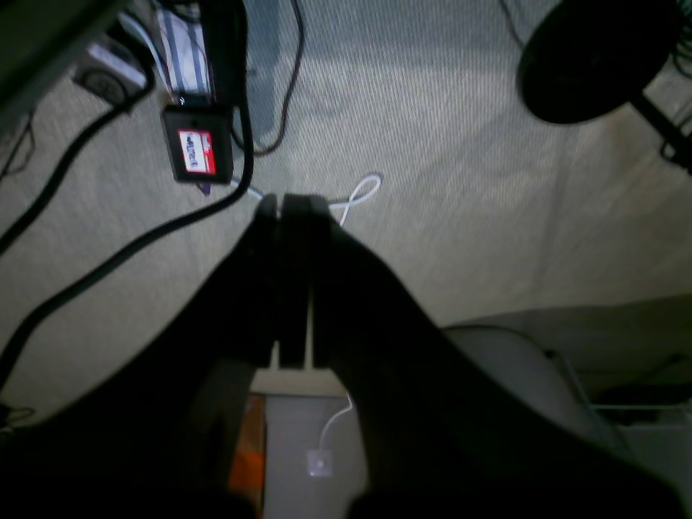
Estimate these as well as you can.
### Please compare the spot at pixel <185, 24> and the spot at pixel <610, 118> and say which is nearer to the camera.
the spot at pixel <185, 24>

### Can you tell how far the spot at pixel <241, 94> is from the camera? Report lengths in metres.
approx. 0.510 m

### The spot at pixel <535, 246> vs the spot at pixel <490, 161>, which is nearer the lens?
the spot at pixel <490, 161>

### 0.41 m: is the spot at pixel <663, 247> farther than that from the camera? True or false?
true

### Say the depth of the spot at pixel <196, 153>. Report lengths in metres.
approx. 0.533 m

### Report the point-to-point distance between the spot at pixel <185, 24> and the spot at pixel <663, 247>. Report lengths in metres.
approx. 0.944 m

